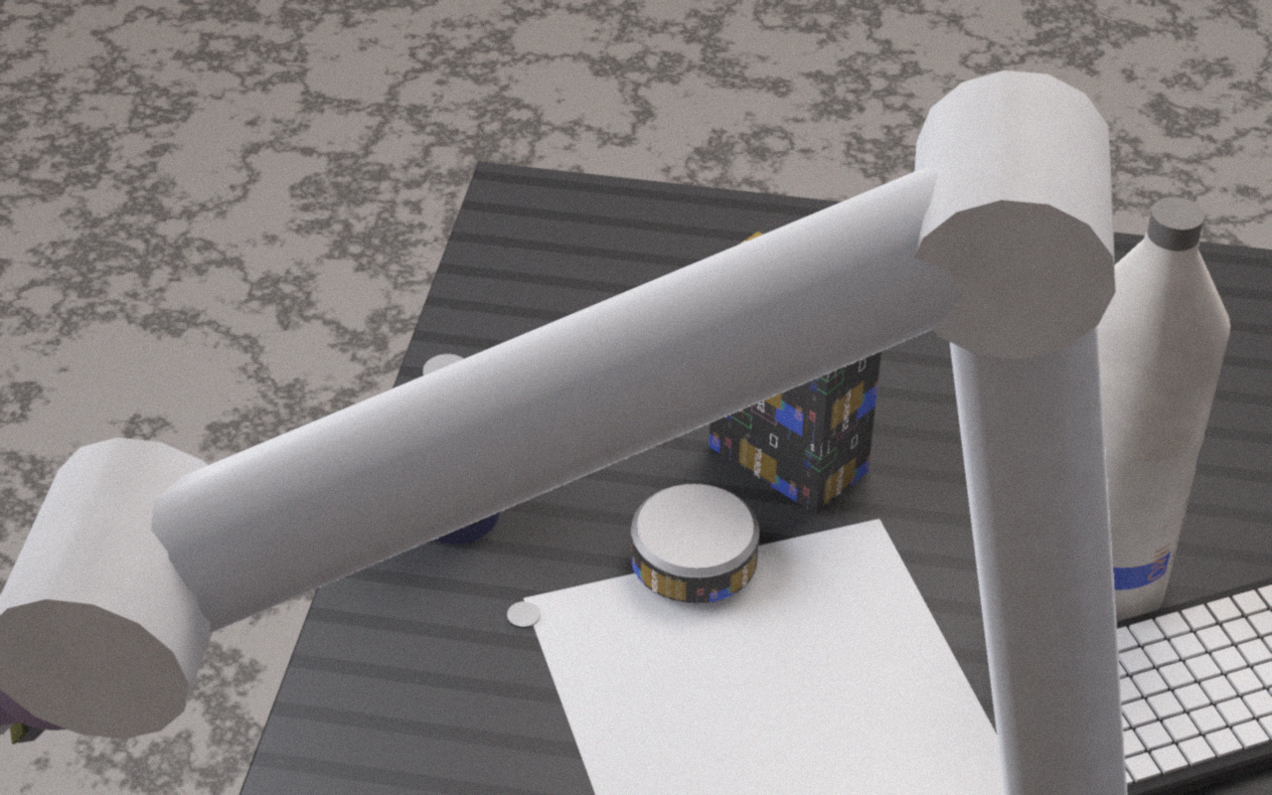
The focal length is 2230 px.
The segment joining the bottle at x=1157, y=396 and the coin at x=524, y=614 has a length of 1.4 feet.
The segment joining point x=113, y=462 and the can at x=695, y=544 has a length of 2.7 feet.
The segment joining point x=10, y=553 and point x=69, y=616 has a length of 7.2 feet.
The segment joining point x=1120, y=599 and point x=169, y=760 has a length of 4.5 feet.
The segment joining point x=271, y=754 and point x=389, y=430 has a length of 2.5 feet.
